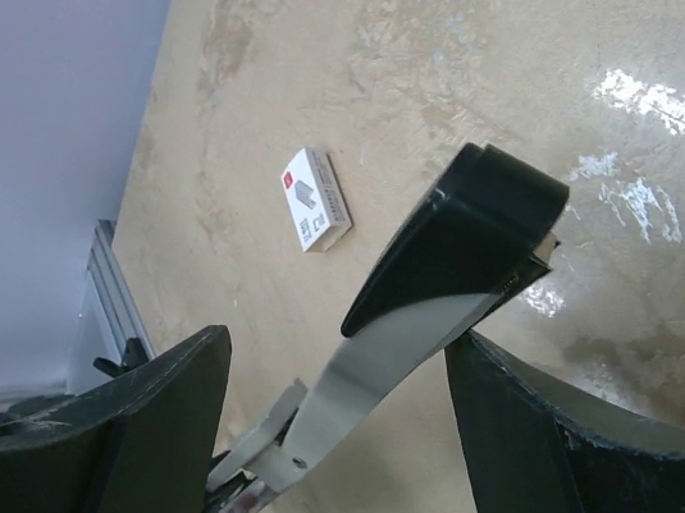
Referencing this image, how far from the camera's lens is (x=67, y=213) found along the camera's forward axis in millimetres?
610

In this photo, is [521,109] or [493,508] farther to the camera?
[521,109]

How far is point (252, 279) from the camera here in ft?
1.187

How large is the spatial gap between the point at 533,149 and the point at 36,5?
496mm

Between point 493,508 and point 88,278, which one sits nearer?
point 493,508

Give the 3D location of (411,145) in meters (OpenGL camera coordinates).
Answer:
(0.034, 0.055, -0.252)

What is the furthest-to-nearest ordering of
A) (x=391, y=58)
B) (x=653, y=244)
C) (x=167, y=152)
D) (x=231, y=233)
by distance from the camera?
(x=167, y=152), (x=231, y=233), (x=391, y=58), (x=653, y=244)

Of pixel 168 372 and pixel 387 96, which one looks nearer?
pixel 168 372

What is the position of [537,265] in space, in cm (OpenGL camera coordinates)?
(3.4, -0.2, -8.9)

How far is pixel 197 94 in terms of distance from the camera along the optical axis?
443 mm

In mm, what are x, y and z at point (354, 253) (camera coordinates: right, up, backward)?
(6, 1, -282)

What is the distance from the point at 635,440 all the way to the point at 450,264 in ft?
0.140

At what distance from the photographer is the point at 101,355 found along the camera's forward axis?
2.030 ft

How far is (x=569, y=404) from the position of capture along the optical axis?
0.084 meters

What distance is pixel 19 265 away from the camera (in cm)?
61.6

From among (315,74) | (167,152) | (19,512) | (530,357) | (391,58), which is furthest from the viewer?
(167,152)

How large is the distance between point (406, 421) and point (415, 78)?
170 mm

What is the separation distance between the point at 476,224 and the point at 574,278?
0.395ft

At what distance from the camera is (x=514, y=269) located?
3.49 inches

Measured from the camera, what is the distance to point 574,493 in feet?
0.219

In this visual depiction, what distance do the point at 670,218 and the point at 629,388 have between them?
5.9 cm

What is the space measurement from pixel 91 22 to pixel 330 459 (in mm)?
481

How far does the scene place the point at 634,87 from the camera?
0.175 metres
